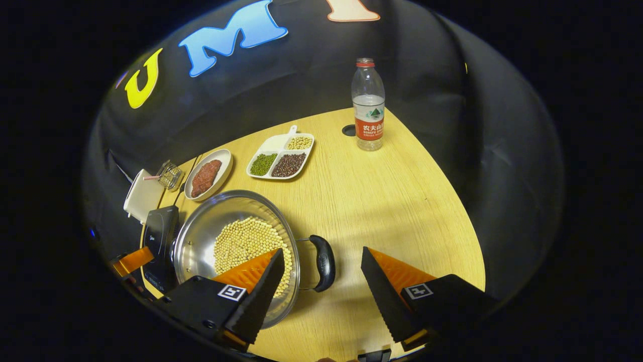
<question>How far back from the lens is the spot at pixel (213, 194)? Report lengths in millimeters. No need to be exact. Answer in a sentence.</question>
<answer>The camera is separated from the spot at pixel (213, 194) by 384 mm.</answer>
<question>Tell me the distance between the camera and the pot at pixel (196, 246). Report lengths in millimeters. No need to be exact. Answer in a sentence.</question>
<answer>The pot at pixel (196, 246) lies at roughly 244 mm from the camera.</answer>
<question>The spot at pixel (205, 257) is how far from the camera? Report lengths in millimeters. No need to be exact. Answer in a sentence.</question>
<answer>The camera sees the spot at pixel (205, 257) at a depth of 246 mm.</answer>
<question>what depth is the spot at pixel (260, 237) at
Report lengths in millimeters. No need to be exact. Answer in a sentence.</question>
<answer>In this image, the depth of the spot at pixel (260, 237) is roughly 270 mm.</answer>
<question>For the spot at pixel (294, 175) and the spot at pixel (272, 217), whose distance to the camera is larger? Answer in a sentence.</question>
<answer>Between the spot at pixel (294, 175) and the spot at pixel (272, 217), the object deeper in the scene is the spot at pixel (294, 175).</answer>
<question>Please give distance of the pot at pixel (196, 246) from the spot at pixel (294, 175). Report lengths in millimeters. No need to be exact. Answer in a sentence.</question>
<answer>The estimated distance from the spot at pixel (294, 175) to the pot at pixel (196, 246) is 286 mm.</answer>
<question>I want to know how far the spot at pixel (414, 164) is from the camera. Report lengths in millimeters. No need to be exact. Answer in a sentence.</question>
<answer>The spot at pixel (414, 164) has a depth from the camera of 289 mm.</answer>
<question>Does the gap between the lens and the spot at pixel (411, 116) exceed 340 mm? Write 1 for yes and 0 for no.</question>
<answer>1</answer>
